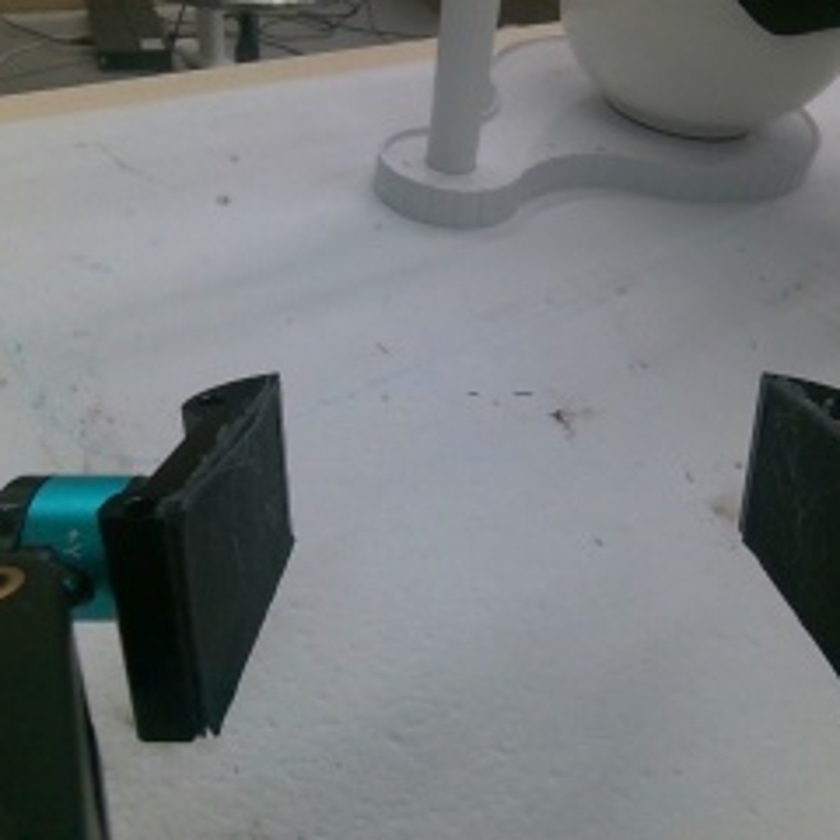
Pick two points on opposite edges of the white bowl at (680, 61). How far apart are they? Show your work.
Real size: about 10.5 cm
Edge pixels: (586, 70), (838, 70)
Size in the image = 838 - 586 = 252 px
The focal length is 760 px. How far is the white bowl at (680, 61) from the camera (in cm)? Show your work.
Depth = focal length * real size / size in the image = 760 * 10.5 / 252 = 31.7 cm
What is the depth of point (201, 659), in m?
0.077
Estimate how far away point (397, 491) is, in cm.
18.9
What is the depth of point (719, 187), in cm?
33.3
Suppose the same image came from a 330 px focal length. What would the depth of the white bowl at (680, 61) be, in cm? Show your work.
Depth = focal length * real size / size in the image = 330 * 10.5 / 252 = 13.8 cm
